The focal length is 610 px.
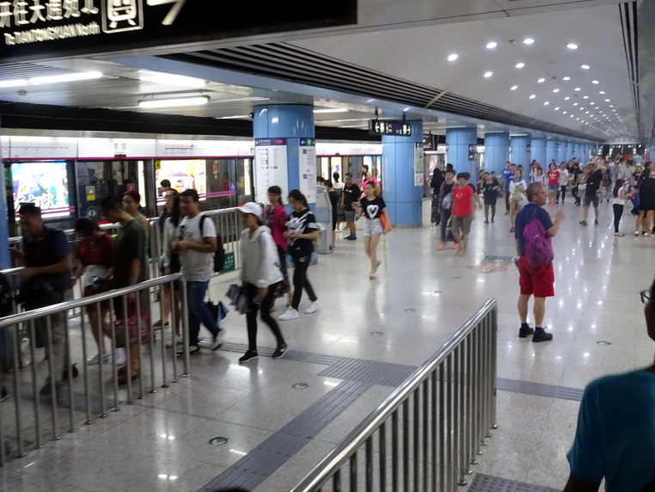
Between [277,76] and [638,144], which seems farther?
[638,144]

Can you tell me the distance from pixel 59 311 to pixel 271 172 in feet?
24.2

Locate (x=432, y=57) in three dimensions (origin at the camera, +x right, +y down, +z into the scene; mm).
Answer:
(1764, -3160, 10155)

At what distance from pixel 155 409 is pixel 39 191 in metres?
8.84

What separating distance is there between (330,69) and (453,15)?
335cm

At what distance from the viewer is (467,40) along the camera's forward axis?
9259mm

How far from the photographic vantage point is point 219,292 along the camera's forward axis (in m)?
9.81

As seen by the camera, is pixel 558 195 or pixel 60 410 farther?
pixel 558 195

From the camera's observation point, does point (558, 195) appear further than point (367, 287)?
Yes

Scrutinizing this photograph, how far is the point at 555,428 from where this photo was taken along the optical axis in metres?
4.55

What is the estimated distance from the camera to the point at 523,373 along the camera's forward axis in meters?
5.77

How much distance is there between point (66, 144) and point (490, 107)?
11438 mm

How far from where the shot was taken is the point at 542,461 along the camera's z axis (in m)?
4.07

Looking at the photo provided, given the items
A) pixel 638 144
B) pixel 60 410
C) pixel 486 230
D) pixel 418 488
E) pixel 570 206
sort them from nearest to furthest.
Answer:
pixel 418 488 → pixel 60 410 → pixel 486 230 → pixel 570 206 → pixel 638 144

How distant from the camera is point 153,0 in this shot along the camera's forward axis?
9.69ft

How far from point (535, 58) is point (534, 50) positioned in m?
1.01

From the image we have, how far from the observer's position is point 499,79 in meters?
13.5

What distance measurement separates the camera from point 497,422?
15.5 feet

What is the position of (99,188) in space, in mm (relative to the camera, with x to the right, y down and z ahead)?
(-5092, -1279, 13715)

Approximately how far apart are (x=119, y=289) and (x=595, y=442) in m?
4.51

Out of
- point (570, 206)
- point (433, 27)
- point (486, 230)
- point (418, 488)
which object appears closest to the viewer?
point (418, 488)

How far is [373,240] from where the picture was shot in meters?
10.4

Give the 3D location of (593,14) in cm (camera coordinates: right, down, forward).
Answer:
(319, -278, 723)
